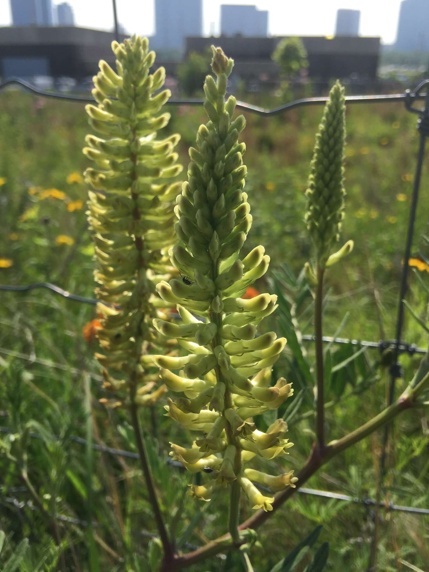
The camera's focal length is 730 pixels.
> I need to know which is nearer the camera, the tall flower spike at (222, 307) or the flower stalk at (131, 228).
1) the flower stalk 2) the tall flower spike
2
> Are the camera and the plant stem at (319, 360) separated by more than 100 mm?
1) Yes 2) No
1
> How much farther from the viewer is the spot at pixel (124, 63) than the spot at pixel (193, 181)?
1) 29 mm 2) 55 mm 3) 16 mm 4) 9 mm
2
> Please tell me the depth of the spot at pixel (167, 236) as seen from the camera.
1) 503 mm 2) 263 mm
2
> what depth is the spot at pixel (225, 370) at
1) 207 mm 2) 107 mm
1
